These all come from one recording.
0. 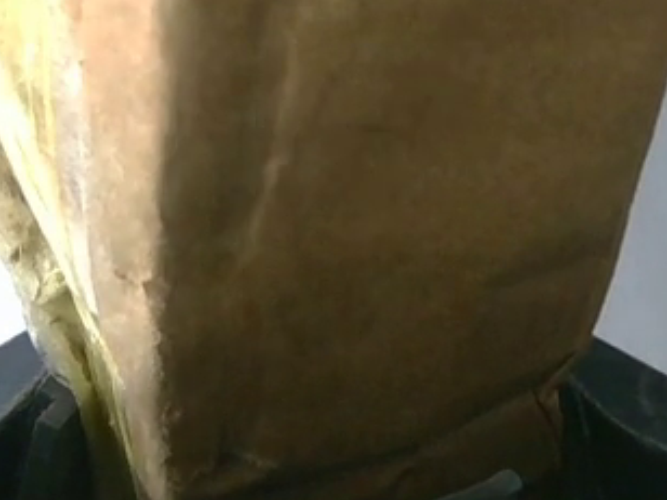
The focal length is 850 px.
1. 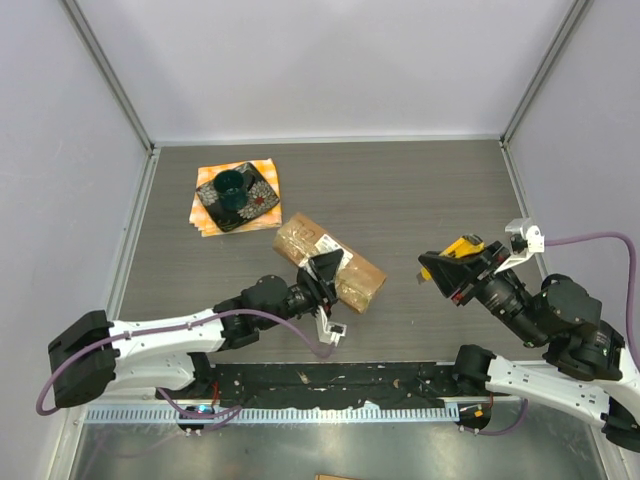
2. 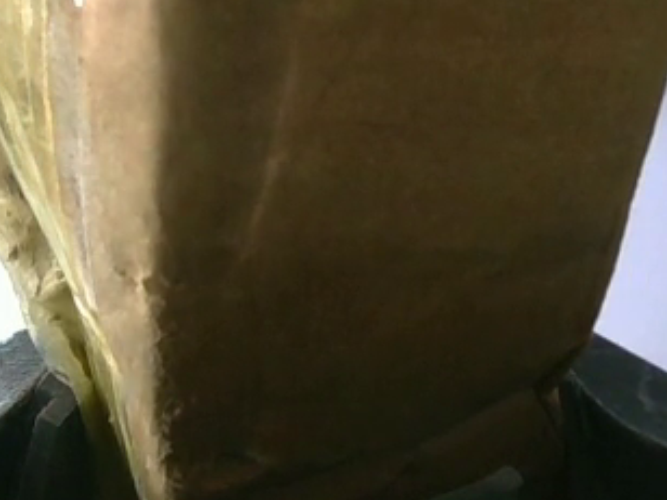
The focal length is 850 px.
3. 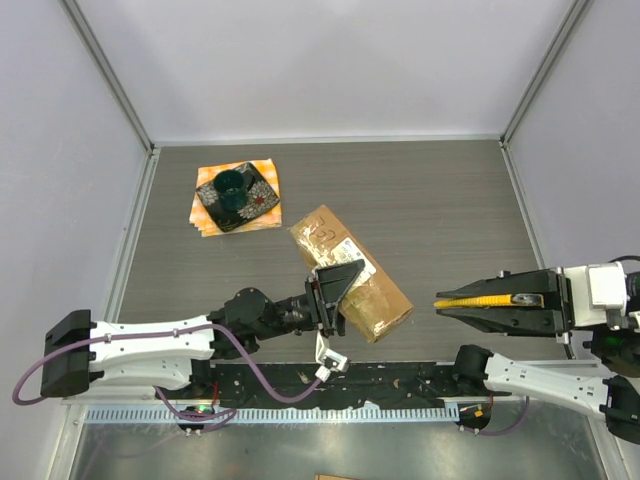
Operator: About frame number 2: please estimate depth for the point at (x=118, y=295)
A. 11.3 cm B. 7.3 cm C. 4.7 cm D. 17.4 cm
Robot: B
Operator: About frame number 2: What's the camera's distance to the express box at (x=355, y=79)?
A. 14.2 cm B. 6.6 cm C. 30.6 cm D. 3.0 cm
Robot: B
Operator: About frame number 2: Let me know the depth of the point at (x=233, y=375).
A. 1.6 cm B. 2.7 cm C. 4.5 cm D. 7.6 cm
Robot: D
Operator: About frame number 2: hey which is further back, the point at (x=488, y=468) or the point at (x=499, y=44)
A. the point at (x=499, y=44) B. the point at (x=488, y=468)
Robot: B
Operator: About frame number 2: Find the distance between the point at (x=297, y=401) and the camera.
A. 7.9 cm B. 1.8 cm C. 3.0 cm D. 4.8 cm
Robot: A
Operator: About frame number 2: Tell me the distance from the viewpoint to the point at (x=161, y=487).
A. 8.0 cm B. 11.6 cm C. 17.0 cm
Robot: A
